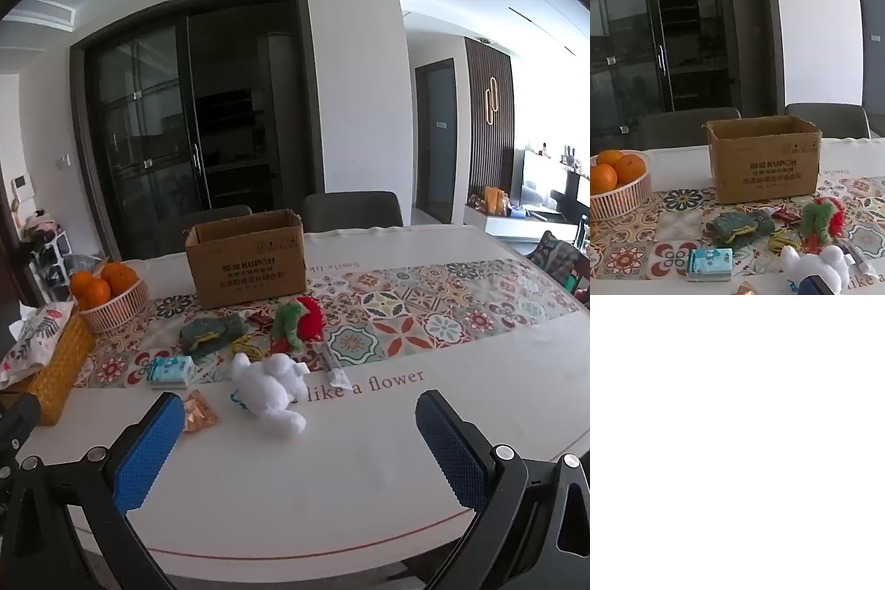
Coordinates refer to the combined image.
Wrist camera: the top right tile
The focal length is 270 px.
Measured from the camera, the spot at [772, 240] is 45.6 cm away.
Measured from the camera, the dark green knitted cloth at pixel [739, 227] is 47.0 cm away.
Measured from the camera, the blue tissue pack at pixel [710, 264] is 39.0 cm away.
Measured from the camera, the open cardboard box at pixel [764, 160] is 56.3 cm away.
